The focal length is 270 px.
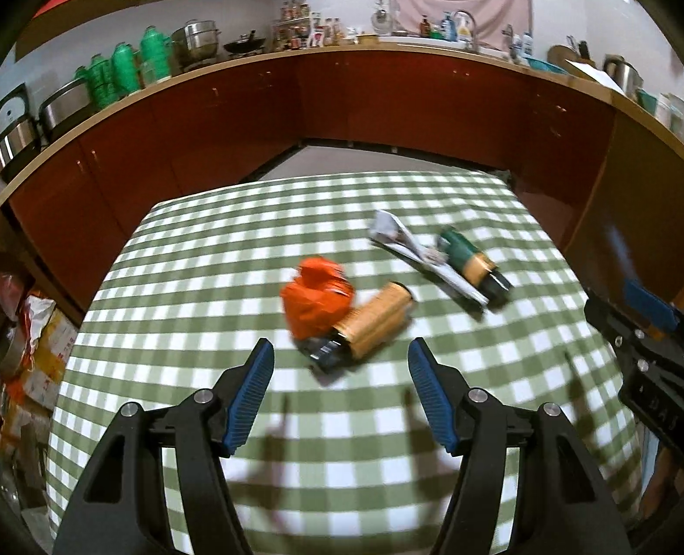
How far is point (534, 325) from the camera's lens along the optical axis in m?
0.154

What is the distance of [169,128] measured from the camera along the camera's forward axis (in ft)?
2.772

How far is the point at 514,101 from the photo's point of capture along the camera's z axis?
104.1 cm

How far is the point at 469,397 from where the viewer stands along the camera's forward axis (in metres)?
0.072

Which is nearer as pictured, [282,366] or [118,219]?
[282,366]

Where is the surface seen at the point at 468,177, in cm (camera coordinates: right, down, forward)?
(16.4, -12.9, 30.6)

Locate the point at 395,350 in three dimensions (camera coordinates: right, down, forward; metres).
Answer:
(0.033, 0.044, 0.158)

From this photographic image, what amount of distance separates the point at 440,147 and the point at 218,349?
1749mm

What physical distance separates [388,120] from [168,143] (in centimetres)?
129.1

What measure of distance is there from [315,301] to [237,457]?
10.0 cm

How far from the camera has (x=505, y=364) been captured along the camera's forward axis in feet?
0.466

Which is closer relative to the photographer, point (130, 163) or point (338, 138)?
point (130, 163)

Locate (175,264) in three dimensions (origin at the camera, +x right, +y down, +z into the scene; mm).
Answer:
(-163, -13, 227)

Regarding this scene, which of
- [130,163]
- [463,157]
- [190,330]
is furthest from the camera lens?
[463,157]

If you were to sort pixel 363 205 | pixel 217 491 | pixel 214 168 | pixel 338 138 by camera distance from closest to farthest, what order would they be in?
pixel 217 491 → pixel 363 205 → pixel 214 168 → pixel 338 138

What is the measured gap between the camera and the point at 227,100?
1059 millimetres

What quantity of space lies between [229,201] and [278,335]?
20.2 centimetres

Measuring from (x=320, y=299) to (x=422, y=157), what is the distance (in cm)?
178.2

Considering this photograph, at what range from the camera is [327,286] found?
152 mm

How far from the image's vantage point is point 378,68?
124.4 cm

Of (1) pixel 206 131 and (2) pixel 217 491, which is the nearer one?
(2) pixel 217 491

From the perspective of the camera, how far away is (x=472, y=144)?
1378 millimetres

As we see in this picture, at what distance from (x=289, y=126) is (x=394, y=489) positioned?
6.288ft
